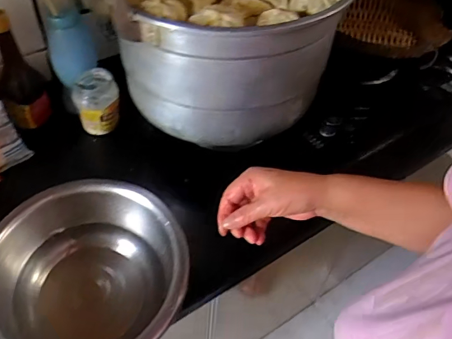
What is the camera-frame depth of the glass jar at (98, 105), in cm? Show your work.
Opposite edges: (96, 67), (96, 136)
Physical size parallel to the image plane ~ 14.6 cm
Size in pixels = 136 - 67 = 69 px
Focal length ~ 420 px
Distance = focal length * physical size / size in pixels = 420 * 14.6 / 69 = 88.9 cm
